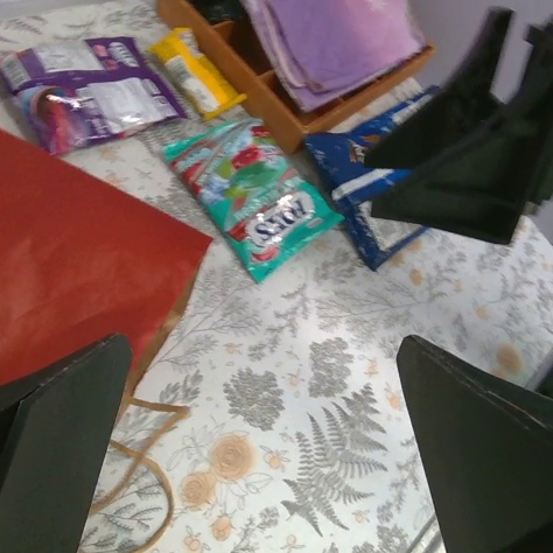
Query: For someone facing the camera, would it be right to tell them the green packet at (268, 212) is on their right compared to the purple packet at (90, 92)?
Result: No.
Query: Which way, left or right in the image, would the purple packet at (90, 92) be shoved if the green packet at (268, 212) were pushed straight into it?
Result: Left.
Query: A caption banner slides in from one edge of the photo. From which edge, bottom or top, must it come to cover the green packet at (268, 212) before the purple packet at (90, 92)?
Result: Bottom.
